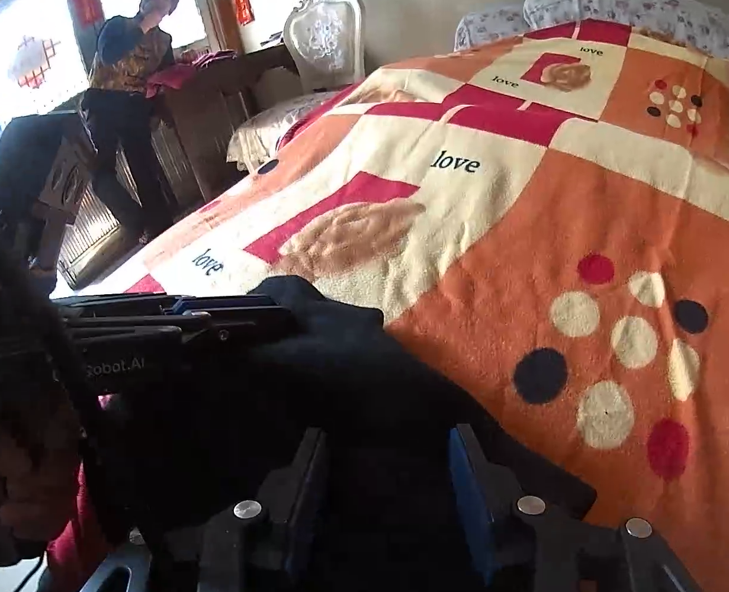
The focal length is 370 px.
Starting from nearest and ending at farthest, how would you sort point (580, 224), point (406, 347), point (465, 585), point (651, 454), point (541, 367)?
1. point (465, 585)
2. point (651, 454)
3. point (541, 367)
4. point (406, 347)
5. point (580, 224)

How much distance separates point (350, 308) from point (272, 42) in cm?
194.5

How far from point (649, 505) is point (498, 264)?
170 millimetres

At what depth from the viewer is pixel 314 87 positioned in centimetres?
156.5

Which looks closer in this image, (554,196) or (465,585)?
(465,585)

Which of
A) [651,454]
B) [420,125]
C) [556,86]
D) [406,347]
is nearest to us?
[651,454]

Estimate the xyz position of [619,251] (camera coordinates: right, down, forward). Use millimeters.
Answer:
(177, -38, 211)

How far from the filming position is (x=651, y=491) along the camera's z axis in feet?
0.326

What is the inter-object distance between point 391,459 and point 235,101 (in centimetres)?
274.9

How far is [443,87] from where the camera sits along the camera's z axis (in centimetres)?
59.8

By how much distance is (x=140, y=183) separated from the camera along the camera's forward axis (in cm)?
154.5

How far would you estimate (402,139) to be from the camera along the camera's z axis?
0.387 metres

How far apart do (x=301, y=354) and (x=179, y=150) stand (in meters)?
1.701

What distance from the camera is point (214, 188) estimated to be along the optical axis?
5.305ft

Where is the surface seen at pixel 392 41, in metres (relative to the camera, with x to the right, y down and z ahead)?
(0.105, -1.157, 1.353)

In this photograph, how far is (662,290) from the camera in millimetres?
176

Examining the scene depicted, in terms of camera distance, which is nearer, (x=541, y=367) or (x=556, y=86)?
(x=541, y=367)

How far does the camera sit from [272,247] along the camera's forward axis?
0.310m

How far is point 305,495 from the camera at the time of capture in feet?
0.258

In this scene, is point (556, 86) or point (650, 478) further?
point (556, 86)

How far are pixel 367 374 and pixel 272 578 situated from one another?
0.316ft

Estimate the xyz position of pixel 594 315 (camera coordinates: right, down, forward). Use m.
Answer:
(0.130, 0.007, 0.178)

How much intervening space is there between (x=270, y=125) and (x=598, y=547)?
1.477 m
